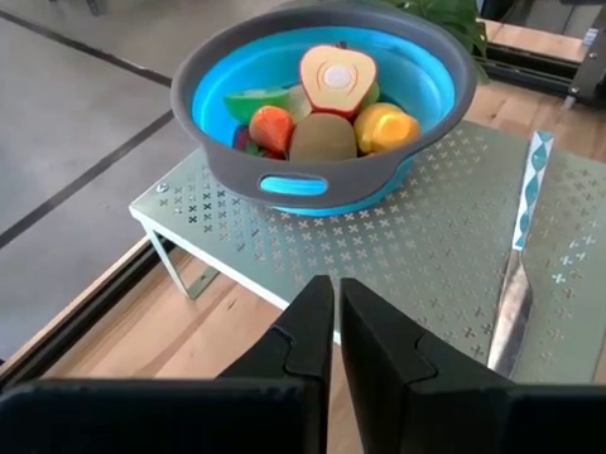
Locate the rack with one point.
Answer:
(336, 309)

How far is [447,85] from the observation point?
27.8 cm

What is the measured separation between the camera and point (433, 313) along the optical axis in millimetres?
243

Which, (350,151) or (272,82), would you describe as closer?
(350,151)

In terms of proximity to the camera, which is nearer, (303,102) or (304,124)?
(304,124)

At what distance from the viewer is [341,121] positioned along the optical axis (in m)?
0.285

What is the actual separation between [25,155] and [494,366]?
233.8 centimetres

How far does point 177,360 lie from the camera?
392 millimetres

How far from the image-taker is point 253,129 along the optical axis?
0.285 m

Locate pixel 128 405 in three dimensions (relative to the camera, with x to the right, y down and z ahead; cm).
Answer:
(-1.5, 1.5, 3.4)

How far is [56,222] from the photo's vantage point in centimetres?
167.8

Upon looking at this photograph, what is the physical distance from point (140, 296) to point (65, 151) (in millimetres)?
1891

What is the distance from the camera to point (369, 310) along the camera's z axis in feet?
0.276

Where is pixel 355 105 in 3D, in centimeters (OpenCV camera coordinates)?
(3.7, -8.6, 29.1)

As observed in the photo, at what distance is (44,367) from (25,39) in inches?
127.83

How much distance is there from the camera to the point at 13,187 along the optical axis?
6.033 ft

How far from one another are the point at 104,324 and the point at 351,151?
1.041ft

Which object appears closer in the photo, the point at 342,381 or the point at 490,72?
the point at 342,381
